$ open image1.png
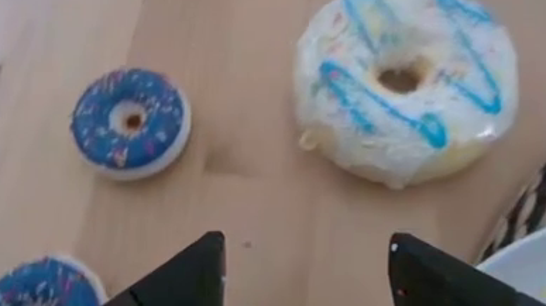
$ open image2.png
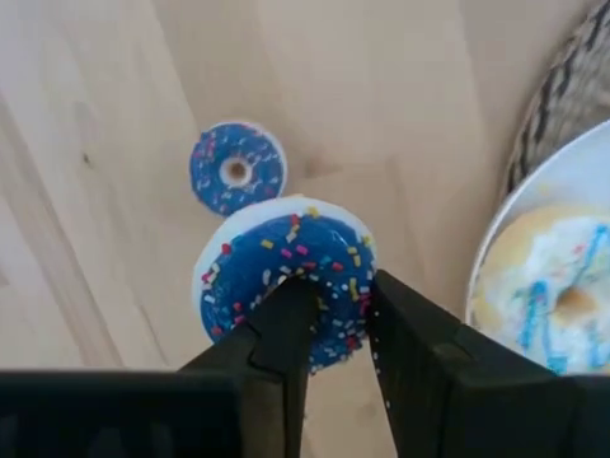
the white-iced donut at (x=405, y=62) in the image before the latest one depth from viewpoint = 17 cm.
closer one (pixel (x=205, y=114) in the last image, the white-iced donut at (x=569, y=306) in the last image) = The white-iced donut at (x=569, y=306) in the last image.
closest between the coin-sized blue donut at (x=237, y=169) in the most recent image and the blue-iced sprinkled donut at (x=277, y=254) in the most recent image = The blue-iced sprinkled donut.
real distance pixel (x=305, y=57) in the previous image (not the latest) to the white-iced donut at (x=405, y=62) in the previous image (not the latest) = 4 cm.
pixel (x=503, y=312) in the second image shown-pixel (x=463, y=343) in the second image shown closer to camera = Pixel (x=463, y=343) in the second image shown.
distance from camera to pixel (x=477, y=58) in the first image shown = 17 cm.
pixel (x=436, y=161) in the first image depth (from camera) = 16 cm.
